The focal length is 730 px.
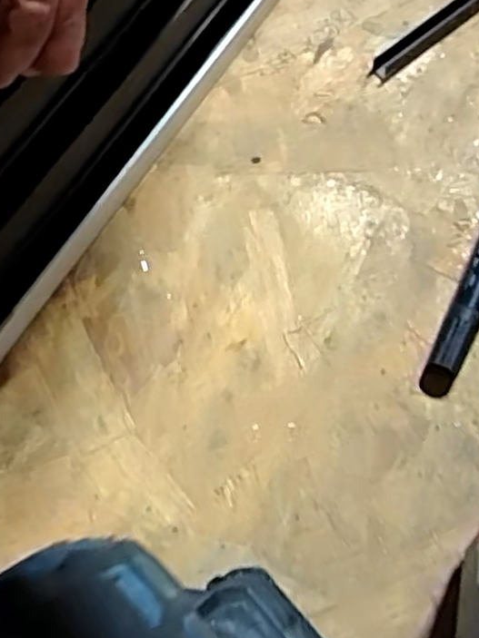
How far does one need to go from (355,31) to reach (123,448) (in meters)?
0.25

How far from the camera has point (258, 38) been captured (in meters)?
0.39

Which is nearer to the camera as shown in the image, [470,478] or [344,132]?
[470,478]

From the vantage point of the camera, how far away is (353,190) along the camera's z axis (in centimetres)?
34.8

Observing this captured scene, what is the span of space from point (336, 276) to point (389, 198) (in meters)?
0.05

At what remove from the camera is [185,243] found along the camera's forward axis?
344 millimetres

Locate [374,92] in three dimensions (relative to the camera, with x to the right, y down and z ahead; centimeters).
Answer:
(7.1, -11.9, 37.1)

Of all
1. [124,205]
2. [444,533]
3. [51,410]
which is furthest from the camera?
[124,205]

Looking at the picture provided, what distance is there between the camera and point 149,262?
0.34 metres

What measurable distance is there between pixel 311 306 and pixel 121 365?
8.8cm

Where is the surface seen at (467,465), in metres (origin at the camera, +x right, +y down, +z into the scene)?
(0.095, 0.061, 0.298)

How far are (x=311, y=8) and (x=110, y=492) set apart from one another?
0.906 feet

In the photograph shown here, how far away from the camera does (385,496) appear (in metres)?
0.30

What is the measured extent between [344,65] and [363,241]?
0.11m

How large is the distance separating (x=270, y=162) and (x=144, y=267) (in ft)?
0.27

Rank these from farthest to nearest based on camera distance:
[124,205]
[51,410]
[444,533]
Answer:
[124,205], [51,410], [444,533]

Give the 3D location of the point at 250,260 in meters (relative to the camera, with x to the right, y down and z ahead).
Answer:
(0.005, -0.028, 0.339)

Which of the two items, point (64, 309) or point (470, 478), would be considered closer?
point (470, 478)

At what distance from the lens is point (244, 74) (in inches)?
14.89

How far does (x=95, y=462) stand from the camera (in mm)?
311

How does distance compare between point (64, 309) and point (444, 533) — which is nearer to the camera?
point (444, 533)

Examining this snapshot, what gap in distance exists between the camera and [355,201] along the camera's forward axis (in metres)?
0.35

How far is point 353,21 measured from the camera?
0.39 metres
